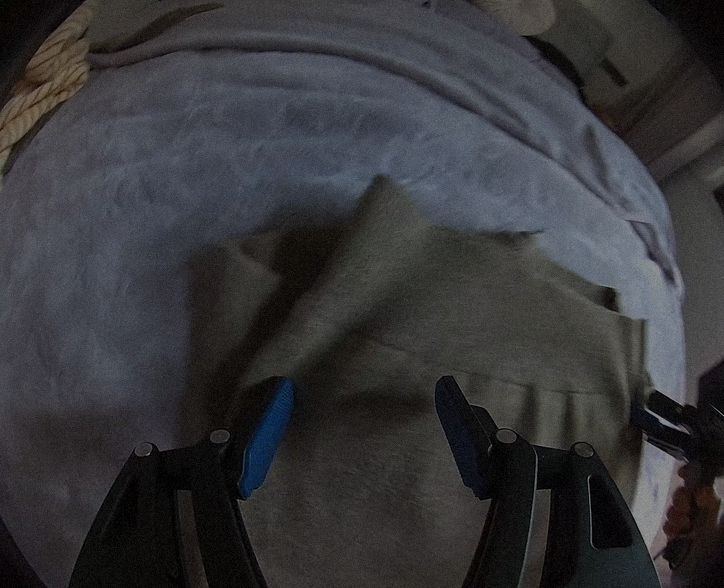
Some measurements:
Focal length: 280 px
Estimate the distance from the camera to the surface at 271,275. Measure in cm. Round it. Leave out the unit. 13
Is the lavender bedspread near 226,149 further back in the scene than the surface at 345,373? Yes
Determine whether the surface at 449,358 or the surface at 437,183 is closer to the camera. surface at 449,358
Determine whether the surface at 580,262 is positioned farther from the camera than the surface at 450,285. Yes
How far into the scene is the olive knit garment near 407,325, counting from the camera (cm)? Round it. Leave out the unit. 13
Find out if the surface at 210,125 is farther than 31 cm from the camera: No
